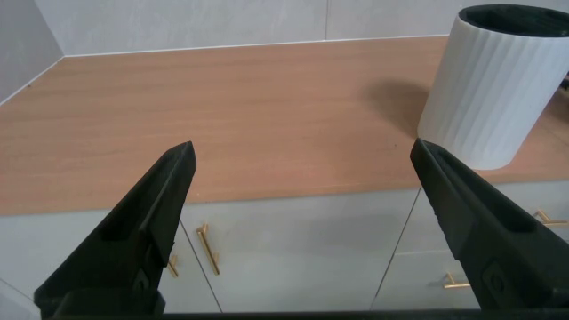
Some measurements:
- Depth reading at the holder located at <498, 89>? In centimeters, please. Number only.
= 34.9
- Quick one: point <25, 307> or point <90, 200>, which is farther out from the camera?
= point <25, 307>
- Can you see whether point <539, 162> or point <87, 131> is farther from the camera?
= point <87, 131>
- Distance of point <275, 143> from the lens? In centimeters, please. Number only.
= 49.8
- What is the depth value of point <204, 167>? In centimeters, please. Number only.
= 45.8
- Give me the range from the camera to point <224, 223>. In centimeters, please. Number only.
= 45.9
